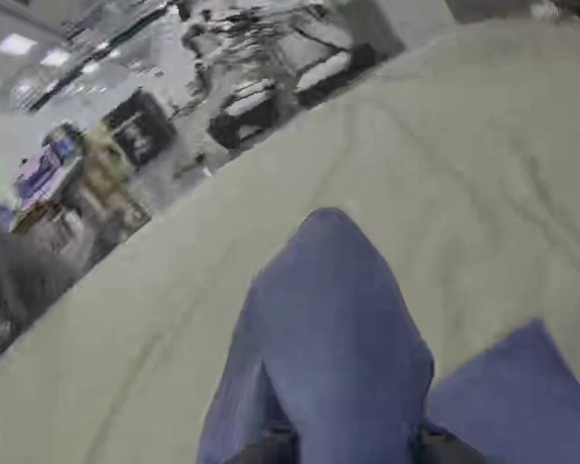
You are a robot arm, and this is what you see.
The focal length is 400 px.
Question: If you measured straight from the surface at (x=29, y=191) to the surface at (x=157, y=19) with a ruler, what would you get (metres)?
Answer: 5.87 meters

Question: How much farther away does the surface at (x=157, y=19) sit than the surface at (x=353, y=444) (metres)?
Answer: 6.34 meters

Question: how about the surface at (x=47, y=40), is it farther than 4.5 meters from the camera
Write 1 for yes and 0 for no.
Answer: 1

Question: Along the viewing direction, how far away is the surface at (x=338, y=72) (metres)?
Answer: 2.80 meters

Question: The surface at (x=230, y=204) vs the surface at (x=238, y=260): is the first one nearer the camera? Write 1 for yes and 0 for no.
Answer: 0

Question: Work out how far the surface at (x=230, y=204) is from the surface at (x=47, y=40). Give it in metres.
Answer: 7.95 meters

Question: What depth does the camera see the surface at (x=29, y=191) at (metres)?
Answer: 1.90 meters

